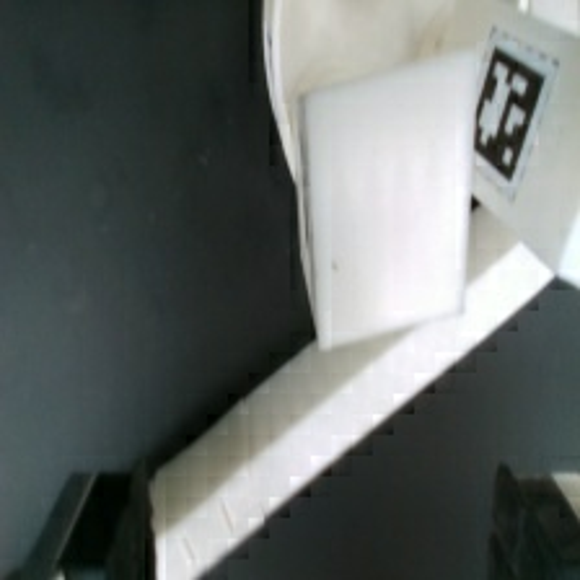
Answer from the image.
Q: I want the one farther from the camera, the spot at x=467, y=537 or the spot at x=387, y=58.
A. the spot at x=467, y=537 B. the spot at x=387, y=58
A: A
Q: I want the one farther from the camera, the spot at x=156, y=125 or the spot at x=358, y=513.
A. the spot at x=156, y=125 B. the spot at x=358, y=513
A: B
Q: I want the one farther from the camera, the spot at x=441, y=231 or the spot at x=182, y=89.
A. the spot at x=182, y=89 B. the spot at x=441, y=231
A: A
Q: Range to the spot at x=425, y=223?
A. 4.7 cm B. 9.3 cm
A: B
